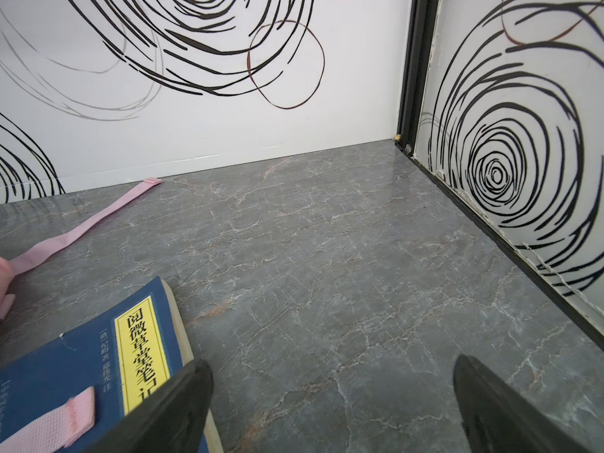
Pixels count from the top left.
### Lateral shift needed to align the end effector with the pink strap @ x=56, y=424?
left by 17.6 centimeters

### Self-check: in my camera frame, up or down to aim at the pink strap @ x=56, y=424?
down

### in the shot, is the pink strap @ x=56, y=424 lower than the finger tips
yes

